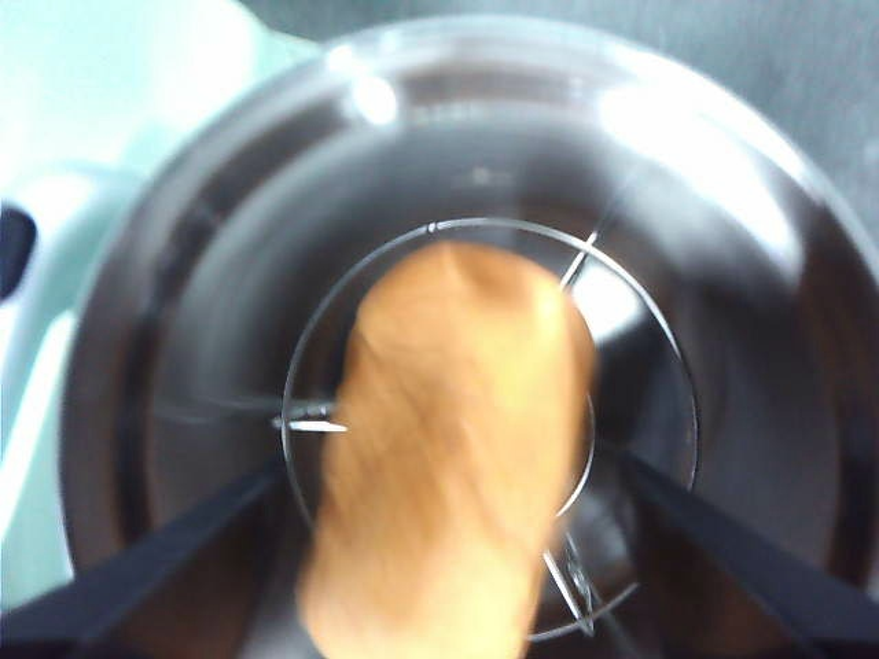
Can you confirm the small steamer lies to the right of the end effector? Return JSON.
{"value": false}
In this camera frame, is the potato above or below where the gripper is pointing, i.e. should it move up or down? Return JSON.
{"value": "up"}
